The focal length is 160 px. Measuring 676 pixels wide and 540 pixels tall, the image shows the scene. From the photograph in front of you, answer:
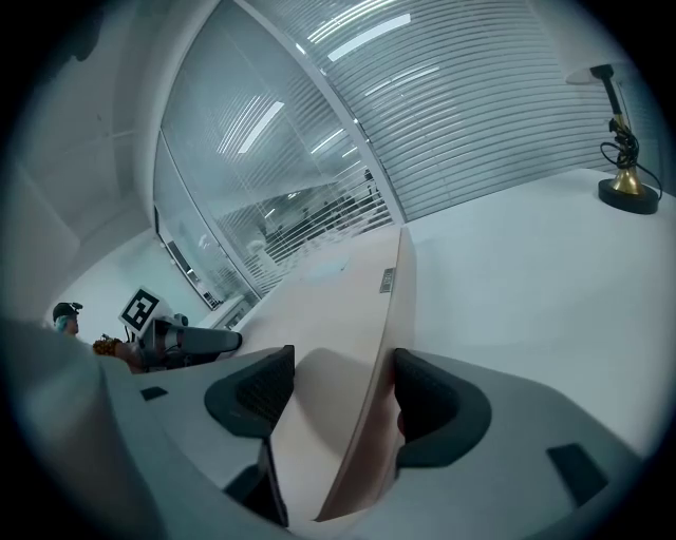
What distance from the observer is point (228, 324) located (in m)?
1.08

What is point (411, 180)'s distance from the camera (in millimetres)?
423

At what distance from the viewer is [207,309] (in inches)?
86.18

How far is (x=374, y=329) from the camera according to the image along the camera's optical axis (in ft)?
0.32

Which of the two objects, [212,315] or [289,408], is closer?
[289,408]

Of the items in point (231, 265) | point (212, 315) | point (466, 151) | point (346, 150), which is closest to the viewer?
point (466, 151)

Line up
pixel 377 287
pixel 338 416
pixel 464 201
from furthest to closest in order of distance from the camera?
1. pixel 464 201
2. pixel 377 287
3. pixel 338 416

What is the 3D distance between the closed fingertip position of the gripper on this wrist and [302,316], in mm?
38

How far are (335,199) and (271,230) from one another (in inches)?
14.65

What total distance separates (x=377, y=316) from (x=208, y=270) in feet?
5.86

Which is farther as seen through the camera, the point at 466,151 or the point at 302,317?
the point at 466,151

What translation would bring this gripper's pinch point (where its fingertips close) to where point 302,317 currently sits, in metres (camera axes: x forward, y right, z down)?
(0.025, -0.025, -0.010)

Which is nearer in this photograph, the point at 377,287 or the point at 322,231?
the point at 377,287

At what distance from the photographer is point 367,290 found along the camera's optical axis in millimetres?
125

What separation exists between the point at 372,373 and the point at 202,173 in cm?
120.2

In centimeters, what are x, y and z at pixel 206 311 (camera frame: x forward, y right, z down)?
(217.3, -223.5, 73.9)

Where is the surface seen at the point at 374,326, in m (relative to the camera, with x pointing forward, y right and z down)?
(0.099, 0.023, 0.038)

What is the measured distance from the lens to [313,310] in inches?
5.24

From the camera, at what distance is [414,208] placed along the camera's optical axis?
0.46 metres

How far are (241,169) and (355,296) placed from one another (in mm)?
817

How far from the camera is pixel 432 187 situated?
408mm

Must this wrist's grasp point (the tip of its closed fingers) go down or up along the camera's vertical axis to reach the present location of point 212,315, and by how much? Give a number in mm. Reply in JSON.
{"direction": "down", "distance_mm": 411}

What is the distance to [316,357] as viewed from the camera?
99mm

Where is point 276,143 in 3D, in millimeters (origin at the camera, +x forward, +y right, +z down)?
(490, -239, -470)

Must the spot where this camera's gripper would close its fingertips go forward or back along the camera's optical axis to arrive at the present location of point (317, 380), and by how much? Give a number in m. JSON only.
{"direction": "back", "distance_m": 0.022}

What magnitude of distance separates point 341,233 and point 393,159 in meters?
0.32

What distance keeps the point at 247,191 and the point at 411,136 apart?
2.325ft
